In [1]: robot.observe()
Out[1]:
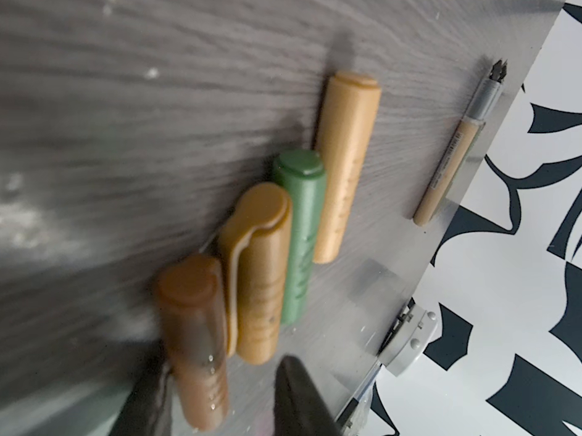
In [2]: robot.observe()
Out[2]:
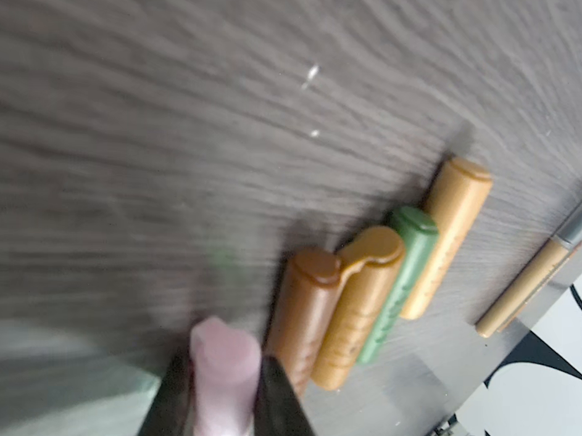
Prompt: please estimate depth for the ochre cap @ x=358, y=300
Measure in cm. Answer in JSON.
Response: {"answer_cm": 11.8}

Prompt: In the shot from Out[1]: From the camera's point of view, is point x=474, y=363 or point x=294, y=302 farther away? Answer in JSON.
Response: {"answer": "point x=474, y=363"}

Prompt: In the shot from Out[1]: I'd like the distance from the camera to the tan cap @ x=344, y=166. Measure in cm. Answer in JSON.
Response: {"answer_cm": 10.7}

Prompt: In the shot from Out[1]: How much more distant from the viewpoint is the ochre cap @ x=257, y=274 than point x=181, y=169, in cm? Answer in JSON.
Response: {"answer_cm": 2.1}

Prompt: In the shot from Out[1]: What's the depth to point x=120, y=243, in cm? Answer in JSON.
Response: {"answer_cm": 6.6}

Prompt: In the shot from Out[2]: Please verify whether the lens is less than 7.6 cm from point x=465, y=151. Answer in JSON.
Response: {"answer": false}

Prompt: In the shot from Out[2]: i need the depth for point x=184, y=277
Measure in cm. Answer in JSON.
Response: {"answer_cm": 8.0}

